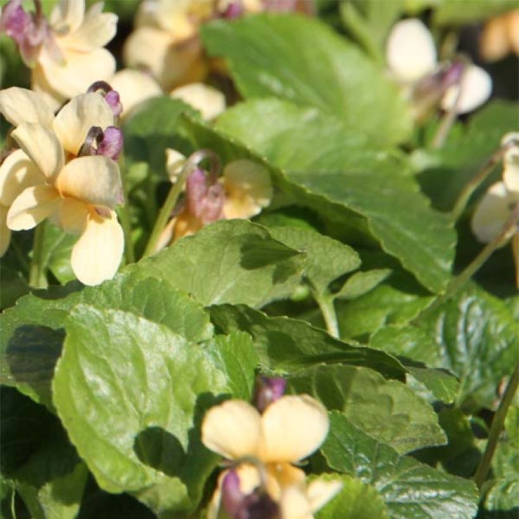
Input: From where this photo was taken, how far away is the pair of upper petals at (266, 429)?
Output: 208mm
Input: how long is the pair of upper petals at (266, 429)
Output: 16mm
Input: Please determine how far apart the green stem at (126, 215) and the viola flower at (216, 195) are.
Output: 17mm
